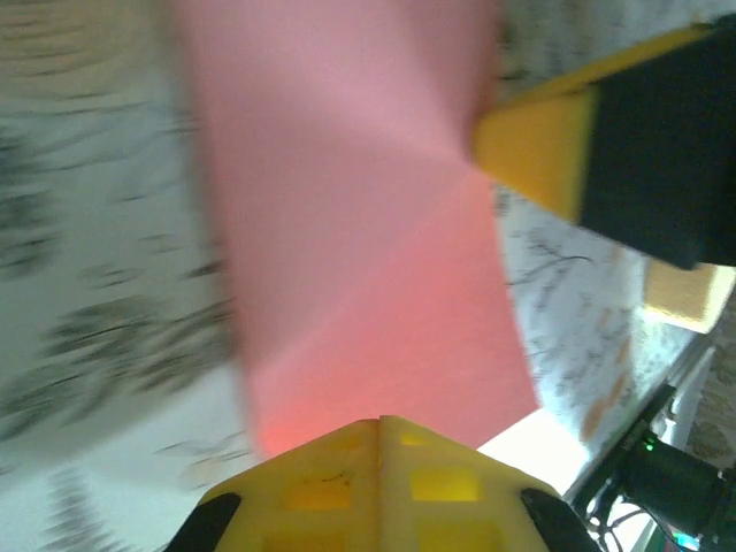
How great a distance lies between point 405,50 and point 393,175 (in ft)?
0.102

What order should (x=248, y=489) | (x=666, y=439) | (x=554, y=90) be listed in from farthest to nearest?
(x=666, y=439), (x=554, y=90), (x=248, y=489)

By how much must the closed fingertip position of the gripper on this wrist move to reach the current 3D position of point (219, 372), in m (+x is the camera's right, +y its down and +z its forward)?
(-0.037, -0.012, 0.009)

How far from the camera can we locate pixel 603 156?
111mm

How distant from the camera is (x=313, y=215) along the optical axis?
0.108 metres

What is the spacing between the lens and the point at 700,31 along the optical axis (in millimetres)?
113

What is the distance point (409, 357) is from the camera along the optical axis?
0.493 feet

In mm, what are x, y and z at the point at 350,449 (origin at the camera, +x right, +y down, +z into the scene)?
(-4, 30, 78)

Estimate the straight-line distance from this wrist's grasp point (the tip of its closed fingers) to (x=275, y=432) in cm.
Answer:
3.9

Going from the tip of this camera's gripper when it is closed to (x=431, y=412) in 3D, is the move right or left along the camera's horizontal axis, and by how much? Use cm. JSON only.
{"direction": "right", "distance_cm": 2.1}

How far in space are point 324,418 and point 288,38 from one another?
0.324ft

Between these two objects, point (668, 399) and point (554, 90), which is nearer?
point (554, 90)

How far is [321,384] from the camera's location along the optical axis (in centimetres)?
12.6

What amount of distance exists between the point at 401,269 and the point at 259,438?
6.2cm

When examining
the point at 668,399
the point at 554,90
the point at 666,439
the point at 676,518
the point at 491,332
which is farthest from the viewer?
the point at 666,439

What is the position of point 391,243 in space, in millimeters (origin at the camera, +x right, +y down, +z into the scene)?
(6, -10, 129)

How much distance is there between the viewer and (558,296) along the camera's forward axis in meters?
0.217

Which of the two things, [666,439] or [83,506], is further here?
[666,439]

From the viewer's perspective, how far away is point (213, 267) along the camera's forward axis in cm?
9.5

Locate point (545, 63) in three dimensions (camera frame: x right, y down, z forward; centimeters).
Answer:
(6.0, -7.4, 15.4)

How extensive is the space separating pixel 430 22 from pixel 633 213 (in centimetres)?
7.2

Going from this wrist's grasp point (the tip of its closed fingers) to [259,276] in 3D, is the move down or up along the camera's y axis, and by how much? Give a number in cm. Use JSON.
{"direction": "up", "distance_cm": 3.4}

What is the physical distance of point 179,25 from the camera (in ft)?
0.255

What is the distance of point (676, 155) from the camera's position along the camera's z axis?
0.346ft

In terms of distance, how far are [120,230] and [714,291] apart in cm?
34.8

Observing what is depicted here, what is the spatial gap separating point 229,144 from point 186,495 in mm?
82

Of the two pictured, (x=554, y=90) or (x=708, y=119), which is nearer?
(x=708, y=119)
